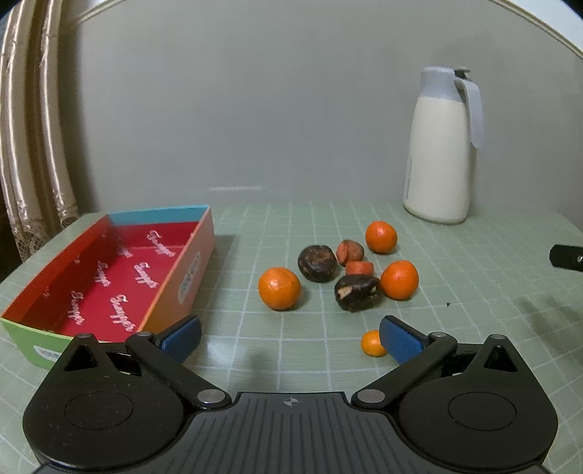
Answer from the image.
The real-world width of the dark brown wrinkled fruit at pixel [316, 260] is close to 41 mm.
Comparing the cream thermos jug with the dark brown wrinkled fruit at pixel [316, 260], the nearer to the camera is the dark brown wrinkled fruit.
Seen from the camera, the box lies at a depth of 289 mm.
